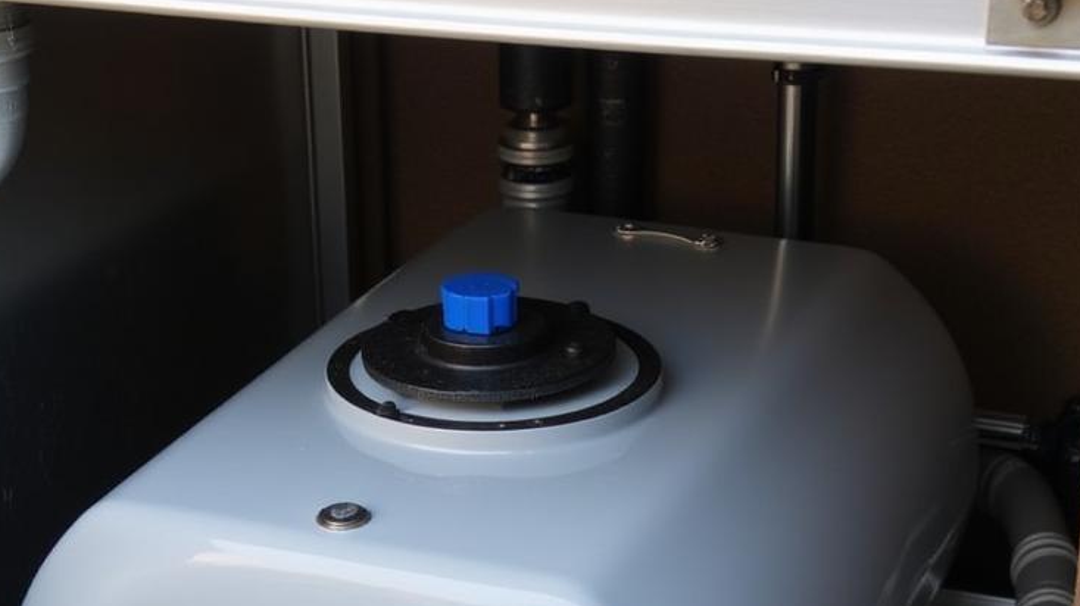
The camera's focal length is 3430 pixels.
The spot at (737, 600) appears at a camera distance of 183.7 cm.
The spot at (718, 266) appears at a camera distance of 214.0 cm.
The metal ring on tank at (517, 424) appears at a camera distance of 187.0 cm.
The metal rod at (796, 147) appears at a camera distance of 228.0 cm.
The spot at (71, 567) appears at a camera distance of 183.8 cm.
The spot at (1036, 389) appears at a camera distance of 236.3 cm.
